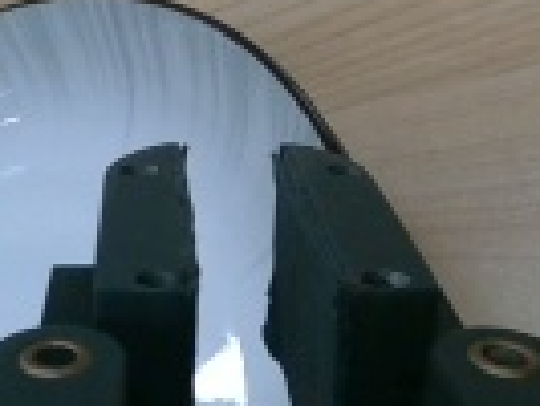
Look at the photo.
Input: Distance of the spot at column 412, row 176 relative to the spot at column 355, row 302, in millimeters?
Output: 108
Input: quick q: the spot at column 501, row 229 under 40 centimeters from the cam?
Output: yes
